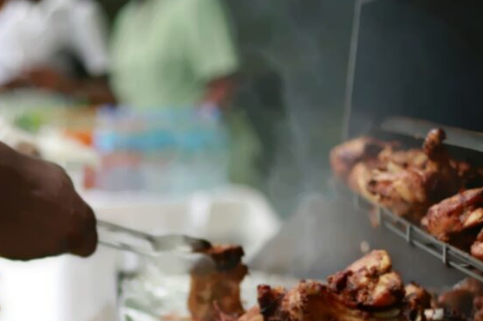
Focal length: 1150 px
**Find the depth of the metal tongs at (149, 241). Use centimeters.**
137 cm

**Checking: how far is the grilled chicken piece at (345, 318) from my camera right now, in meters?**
1.14 m

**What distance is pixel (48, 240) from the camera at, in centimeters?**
121 cm

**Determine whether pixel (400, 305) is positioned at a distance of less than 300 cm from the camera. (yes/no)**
Yes

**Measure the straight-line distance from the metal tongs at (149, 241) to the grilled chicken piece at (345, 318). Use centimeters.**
31 cm

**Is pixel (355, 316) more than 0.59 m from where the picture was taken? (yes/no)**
Yes

